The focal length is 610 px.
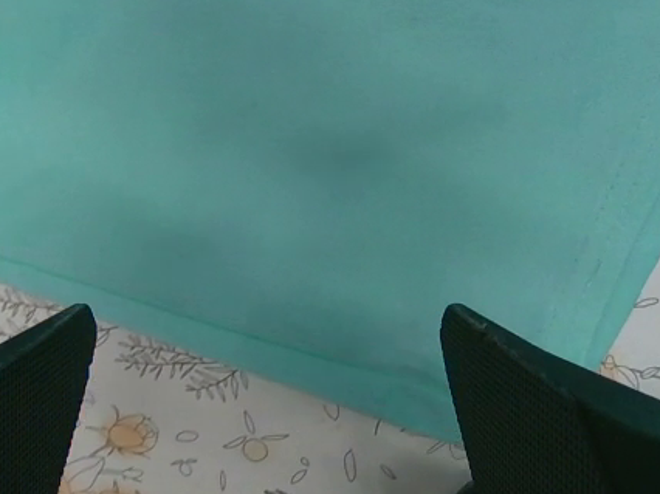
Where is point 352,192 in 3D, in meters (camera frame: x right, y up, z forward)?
(0.007, 0.017, 0.196)

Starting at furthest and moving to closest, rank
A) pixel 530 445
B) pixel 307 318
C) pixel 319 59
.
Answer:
pixel 307 318, pixel 319 59, pixel 530 445

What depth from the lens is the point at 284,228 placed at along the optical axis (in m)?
0.199

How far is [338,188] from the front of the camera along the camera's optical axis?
196mm

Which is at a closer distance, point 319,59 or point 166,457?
point 319,59

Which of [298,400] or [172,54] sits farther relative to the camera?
[298,400]

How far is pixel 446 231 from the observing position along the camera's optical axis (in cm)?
19.9

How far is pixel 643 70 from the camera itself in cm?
18.5

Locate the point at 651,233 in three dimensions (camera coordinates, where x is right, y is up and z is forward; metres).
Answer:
(0.099, 0.004, 0.197)

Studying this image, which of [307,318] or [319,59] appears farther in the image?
[307,318]

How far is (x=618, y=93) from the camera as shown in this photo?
0.187 meters

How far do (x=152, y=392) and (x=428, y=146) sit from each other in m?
0.129

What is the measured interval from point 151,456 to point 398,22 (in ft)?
0.571

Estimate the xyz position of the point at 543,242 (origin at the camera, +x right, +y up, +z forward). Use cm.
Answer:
(6.7, 0.1, 19.9)

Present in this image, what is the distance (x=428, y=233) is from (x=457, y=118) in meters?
0.037

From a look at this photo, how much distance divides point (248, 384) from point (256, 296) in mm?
33

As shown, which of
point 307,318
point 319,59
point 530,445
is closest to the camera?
point 530,445

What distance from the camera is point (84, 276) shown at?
205mm

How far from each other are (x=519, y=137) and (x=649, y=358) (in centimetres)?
8.6

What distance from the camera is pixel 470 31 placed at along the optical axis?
183 millimetres

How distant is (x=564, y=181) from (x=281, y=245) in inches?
3.56

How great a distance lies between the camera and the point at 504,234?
0.651 feet

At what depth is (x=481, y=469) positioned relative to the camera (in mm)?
126
